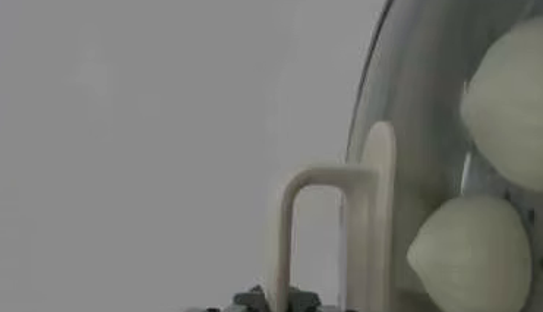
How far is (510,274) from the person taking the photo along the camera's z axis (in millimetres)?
252

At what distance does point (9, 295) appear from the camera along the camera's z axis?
0.492m

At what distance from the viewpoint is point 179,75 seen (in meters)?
0.524

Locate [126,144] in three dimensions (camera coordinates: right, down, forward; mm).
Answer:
(-156, -12, 514)

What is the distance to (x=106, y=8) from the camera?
1.728ft

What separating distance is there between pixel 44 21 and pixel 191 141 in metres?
0.209

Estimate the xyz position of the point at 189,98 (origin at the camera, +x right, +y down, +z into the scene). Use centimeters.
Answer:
(-8.9, -6.1, 52.3)

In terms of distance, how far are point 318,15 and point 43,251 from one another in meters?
0.392

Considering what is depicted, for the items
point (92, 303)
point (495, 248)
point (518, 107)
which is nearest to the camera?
point (518, 107)

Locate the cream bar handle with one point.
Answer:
(331,236)

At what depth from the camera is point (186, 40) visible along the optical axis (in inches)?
20.78

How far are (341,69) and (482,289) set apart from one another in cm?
32.8

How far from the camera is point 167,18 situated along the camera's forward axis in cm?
52.8

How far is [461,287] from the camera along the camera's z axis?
25.7 cm

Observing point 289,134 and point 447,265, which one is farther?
point 289,134

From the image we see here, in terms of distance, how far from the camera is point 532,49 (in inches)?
9.46

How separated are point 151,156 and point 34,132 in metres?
0.130

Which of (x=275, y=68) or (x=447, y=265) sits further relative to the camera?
(x=275, y=68)
